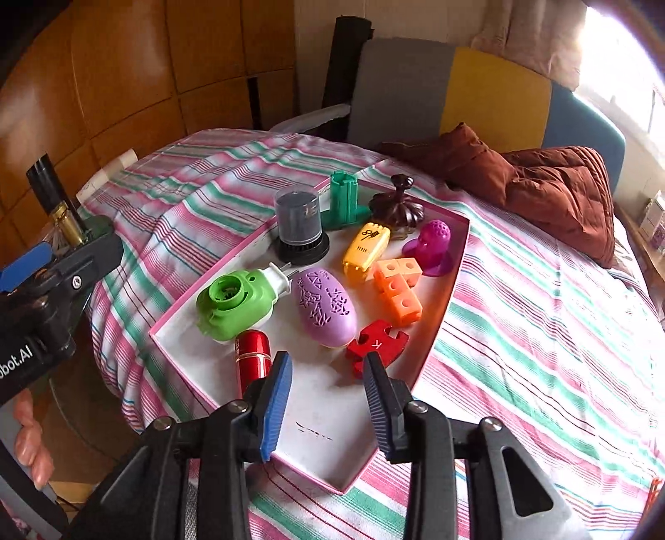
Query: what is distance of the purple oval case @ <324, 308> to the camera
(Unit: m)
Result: 0.187m.
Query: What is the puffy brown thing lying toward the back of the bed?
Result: It looks like a quilted, padded jacket or a similar puffy piece of fabric.
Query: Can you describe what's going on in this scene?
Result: A black gripper with blue-tipped jaws is reaching toward a shallow white tray with pink edges, filled with small colourful objects. The tray rests on a striped cover, with a puffy brown item and a grey, yellow and blue backrest behind it. Bright light comes in from the upper right, and a person's fingers show at the left edge.
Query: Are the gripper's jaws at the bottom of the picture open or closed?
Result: Open
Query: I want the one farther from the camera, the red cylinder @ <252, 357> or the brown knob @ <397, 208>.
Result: The brown knob.
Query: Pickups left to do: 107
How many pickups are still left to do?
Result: There are 107 pickups left to do.
